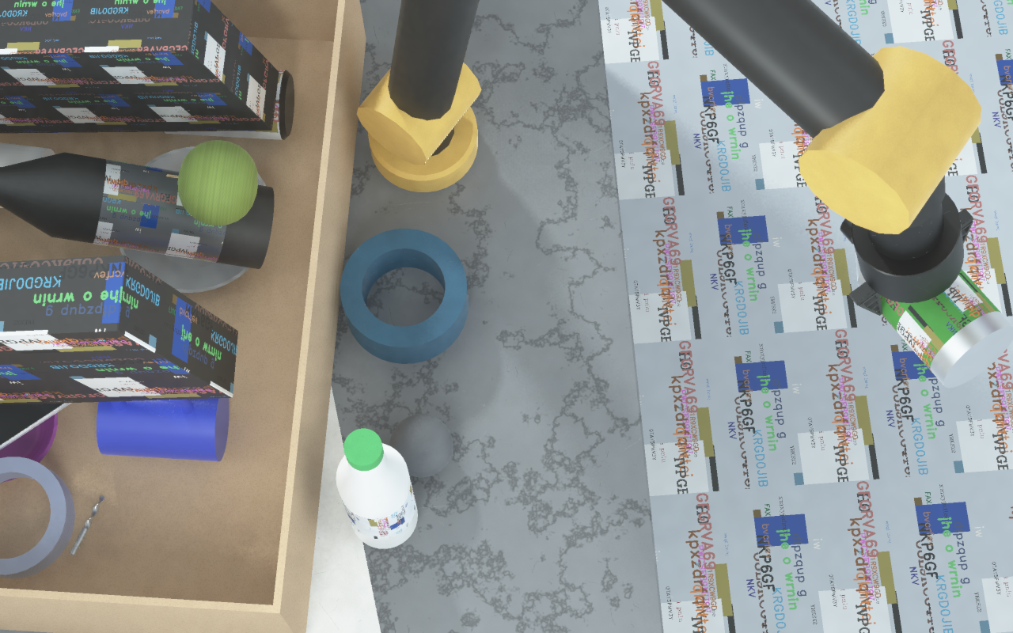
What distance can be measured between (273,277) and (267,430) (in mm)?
149

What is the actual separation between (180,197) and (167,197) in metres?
0.036

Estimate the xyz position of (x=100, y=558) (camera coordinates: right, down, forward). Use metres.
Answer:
(-0.361, 0.215, 1.627)

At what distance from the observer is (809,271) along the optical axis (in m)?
2.553

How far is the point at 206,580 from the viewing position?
161.9 cm

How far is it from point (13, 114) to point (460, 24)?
0.483m

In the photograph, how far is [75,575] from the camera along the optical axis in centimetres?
162.2

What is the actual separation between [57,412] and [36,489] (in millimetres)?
73

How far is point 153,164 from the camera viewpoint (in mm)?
1730

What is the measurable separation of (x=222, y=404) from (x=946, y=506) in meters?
1.178

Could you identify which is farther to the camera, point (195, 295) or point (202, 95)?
point (195, 295)

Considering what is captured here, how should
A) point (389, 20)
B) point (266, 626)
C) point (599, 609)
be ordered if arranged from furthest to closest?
point (389, 20), point (599, 609), point (266, 626)

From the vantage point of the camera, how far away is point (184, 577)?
1620 mm

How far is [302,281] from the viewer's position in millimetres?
1713

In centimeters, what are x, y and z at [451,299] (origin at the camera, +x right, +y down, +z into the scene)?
(-5.0, -1.5, 166.0)

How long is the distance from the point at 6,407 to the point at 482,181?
487 millimetres

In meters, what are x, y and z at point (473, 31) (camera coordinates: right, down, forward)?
(-0.032, -0.282, 1.806)

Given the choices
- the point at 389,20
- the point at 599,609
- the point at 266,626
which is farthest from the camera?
the point at 389,20

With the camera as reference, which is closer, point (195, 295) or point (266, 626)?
point (266, 626)

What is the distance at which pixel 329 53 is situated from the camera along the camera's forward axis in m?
1.793

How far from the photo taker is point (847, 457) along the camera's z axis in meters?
2.462

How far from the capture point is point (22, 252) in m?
1.726
